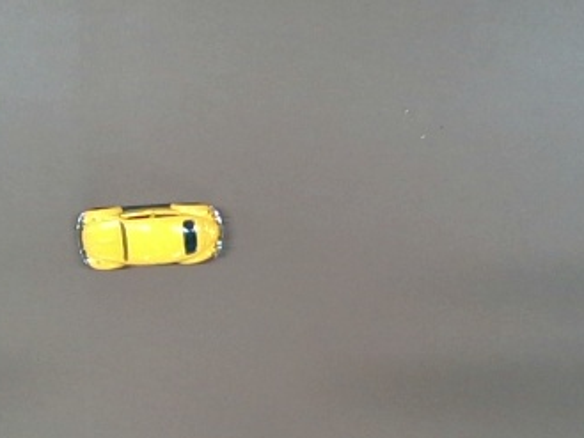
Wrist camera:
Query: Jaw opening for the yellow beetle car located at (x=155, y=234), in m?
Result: roughly 0.047 m
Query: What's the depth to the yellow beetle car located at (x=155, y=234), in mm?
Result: roughly 508 mm
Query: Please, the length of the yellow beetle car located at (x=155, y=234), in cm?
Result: roughly 10.9 cm
